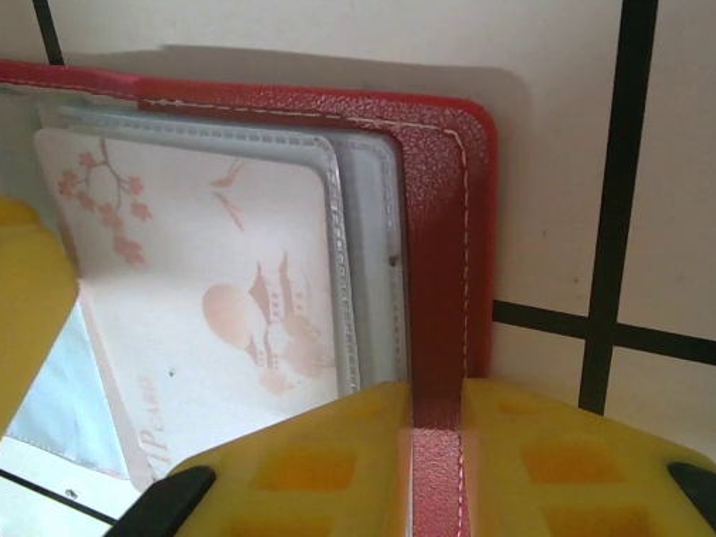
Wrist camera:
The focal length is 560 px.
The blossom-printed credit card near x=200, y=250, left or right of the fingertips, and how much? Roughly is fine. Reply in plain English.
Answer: Taken left-right from the claw, the blossom-printed credit card near x=200, y=250 is located 4 centimetres to the left.
